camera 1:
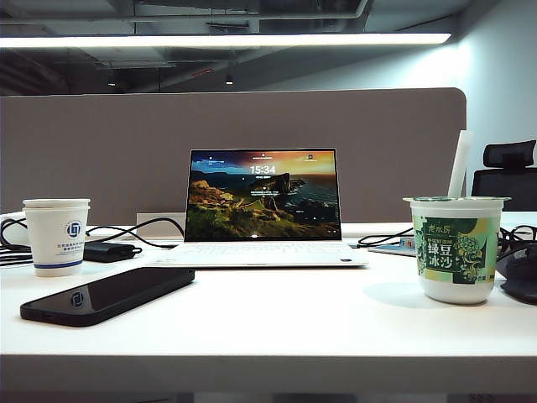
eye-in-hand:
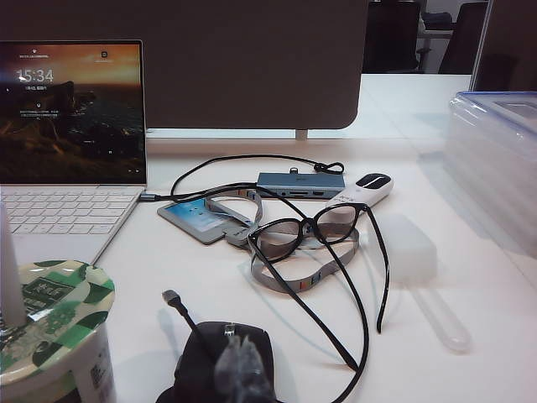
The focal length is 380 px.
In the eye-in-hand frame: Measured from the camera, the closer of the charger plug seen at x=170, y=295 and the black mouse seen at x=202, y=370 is the black mouse.
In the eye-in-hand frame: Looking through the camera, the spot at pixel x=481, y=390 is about 0.260 m away.
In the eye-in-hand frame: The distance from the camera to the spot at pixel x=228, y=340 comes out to 0.250 m.
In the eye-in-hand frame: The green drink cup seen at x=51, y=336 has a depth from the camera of 0.181 m.
